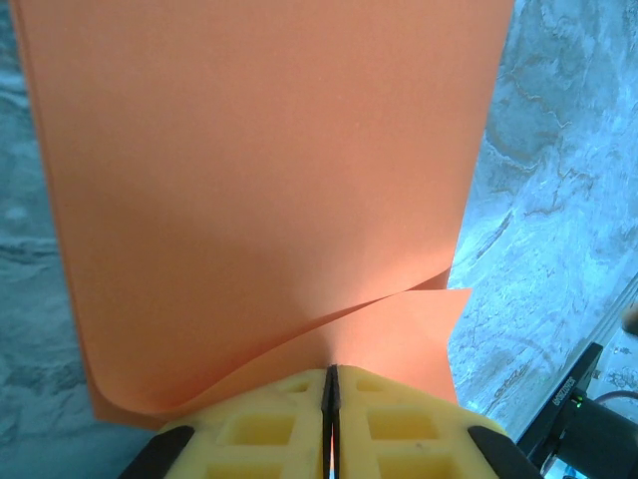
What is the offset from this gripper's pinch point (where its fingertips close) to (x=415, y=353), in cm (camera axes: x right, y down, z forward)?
(2.7, 0.0, 2.7)

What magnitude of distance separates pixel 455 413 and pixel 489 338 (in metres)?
0.115

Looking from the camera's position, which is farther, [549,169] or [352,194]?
[549,169]

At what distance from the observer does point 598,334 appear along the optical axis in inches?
16.49

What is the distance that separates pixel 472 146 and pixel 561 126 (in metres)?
0.066

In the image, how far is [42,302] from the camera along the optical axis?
0.155 feet

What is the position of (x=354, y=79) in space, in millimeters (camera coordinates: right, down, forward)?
(5, -28, 69)

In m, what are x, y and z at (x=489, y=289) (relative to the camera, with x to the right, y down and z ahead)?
(0.064, 0.019, 0.149)

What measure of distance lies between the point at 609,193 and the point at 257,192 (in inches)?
9.96

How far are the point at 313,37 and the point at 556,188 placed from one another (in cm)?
14.4

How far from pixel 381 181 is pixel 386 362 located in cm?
5.4

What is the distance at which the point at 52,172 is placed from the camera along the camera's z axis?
0.043 meters

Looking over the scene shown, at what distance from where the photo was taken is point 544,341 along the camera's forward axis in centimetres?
24.8

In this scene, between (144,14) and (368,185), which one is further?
(368,185)

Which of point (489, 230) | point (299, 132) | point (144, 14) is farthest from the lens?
point (489, 230)

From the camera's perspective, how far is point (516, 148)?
0.124m

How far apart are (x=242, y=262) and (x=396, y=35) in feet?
0.164

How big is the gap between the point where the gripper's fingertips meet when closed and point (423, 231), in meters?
0.045

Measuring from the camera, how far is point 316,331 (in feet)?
0.277

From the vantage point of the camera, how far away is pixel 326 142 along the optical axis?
0.227 feet

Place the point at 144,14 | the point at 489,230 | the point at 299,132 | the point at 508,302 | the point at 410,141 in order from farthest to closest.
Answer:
1. the point at 508,302
2. the point at 489,230
3. the point at 410,141
4. the point at 299,132
5. the point at 144,14

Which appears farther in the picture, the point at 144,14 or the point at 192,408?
the point at 192,408

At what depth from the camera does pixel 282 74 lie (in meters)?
0.059

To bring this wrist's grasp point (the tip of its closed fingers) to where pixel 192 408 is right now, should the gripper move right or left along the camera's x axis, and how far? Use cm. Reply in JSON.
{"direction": "left", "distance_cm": 2.4}

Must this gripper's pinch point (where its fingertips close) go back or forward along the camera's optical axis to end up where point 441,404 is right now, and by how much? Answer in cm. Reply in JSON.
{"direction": "back", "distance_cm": 2.3}

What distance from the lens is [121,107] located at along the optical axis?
0.151 feet

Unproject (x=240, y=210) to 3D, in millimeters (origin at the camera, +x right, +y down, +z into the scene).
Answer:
(-13, -5, 62)
